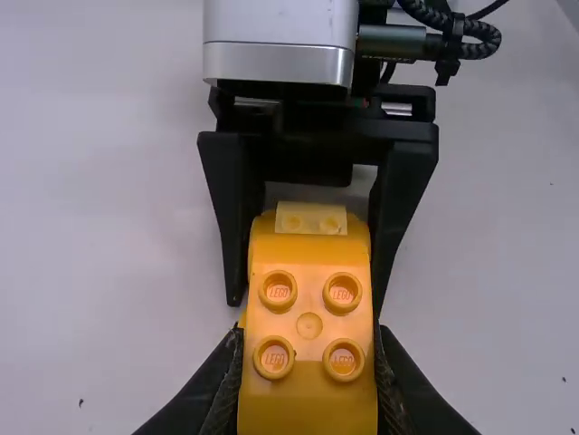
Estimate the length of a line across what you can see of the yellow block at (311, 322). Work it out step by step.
True size ≈ 3.3 cm
Edges: (245, 322), (372, 322)
Apparent size = 372 - 245 = 127 px
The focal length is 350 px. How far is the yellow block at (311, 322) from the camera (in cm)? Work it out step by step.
Depth = focal length × true size / apparent size = 350 × 3.3 / 127 = 9.1 cm
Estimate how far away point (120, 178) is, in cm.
22.0
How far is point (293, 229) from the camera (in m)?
0.119
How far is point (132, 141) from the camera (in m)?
0.239
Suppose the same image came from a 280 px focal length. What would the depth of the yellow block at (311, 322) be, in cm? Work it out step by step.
Depth = focal length × true size / apparent size = 280 × 3.3 / 127 = 7.3 cm
